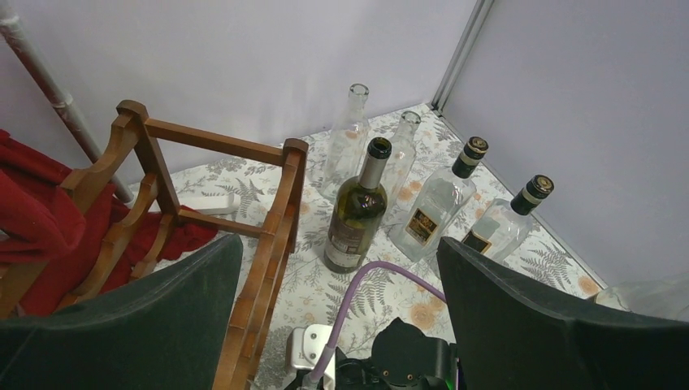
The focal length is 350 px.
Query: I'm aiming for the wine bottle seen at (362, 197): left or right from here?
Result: Looks like right.
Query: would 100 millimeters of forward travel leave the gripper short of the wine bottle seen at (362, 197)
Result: yes
